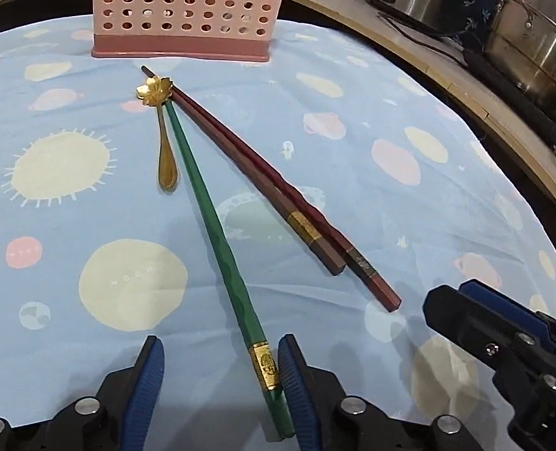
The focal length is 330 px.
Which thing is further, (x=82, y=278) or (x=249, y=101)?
(x=249, y=101)

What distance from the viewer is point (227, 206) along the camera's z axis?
17.4 centimetres

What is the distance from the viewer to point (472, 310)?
0.358ft

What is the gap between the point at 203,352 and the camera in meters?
0.12

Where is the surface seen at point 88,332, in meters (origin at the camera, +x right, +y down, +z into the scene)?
(-0.074, 0.042, 0.110)

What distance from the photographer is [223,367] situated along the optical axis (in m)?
0.12

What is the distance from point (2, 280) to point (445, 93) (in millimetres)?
568

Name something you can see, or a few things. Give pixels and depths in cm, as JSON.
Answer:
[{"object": "blue cloth", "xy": [3, 230], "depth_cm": 12.3}, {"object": "green chopstick", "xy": [218, 241], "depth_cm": 15.4}, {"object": "gold flower-headed spoon", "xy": [164, 134], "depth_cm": 19.9}]

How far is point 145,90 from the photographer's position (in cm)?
21.5

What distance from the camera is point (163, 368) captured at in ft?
0.35

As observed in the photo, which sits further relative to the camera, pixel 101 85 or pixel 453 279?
pixel 101 85

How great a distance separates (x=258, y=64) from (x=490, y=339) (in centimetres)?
30.6

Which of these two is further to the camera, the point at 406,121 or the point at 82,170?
the point at 406,121

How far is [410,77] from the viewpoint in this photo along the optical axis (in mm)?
458

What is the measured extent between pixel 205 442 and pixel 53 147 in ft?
0.61

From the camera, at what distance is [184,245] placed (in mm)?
150

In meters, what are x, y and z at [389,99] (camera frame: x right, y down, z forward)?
(0.130, -0.144, 0.344)

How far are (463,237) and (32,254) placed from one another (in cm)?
27.5
